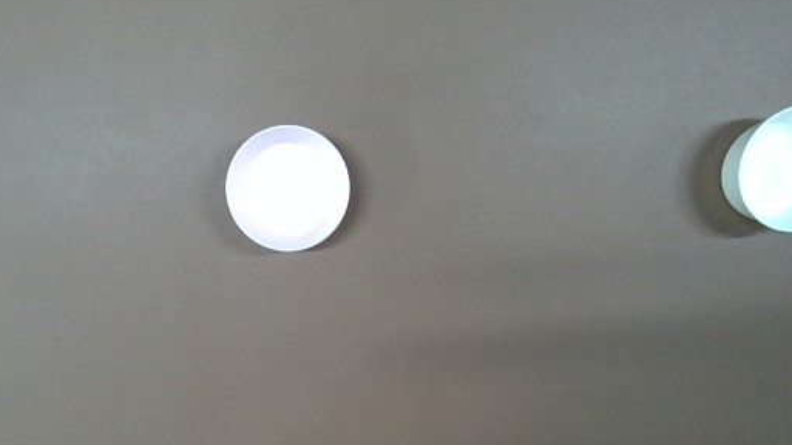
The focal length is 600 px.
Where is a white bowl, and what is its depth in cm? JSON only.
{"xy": [769, 172], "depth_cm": 58.2}
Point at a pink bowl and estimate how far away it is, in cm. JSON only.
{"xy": [287, 187], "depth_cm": 60.7}
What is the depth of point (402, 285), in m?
0.633
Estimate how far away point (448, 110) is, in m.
0.602
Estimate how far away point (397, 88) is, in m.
0.599
